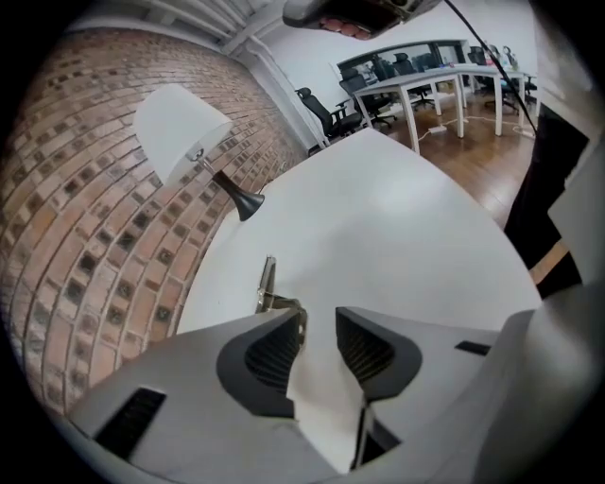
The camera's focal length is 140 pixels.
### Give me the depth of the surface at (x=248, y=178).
0.751 m

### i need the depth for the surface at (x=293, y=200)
0.281 m

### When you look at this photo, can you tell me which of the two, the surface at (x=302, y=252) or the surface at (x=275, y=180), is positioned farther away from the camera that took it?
the surface at (x=275, y=180)

